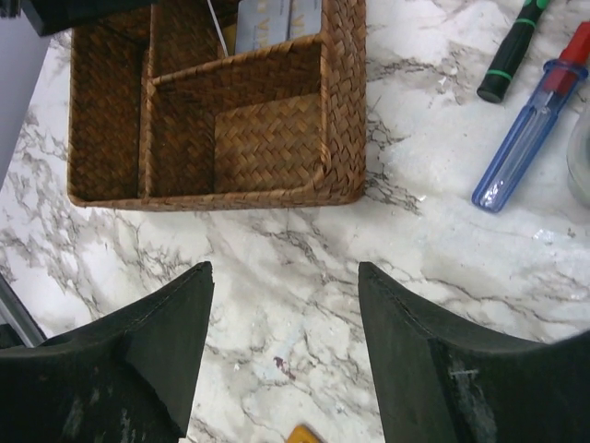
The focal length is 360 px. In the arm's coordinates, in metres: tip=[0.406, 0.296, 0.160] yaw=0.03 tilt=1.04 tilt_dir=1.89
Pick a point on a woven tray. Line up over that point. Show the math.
Woven tray: pixel (179, 126)
Going straight down, the gripper lands at: (376, 266)
Gap right in the picture ≈ -0.154 m
Gap up in the picture ≈ 0.123 m
Picture right, in the arm's axes = (cos(yaw), sin(yaw)) = (cos(0.03), sin(0.03)) = (1.000, 0.030)
Picture up, in the arm's axes = (-sin(yaw), cos(yaw)) = (-0.030, 1.000)
Move = gap right * picture right + gap up * picture up = -0.154 * (1.000, 0.030) + 0.123 * (-0.030, 1.000) = (-0.158, 0.118) m
New position = tip + move = (0.406, 0.296) + (-0.158, 0.118) = (0.248, 0.414) m
Length of the move = sqrt((-0.158)^2 + 0.118^2) = 0.197 m
Lined up to begin with (within 0.02 m)? 0.197 >= 0.02, so no
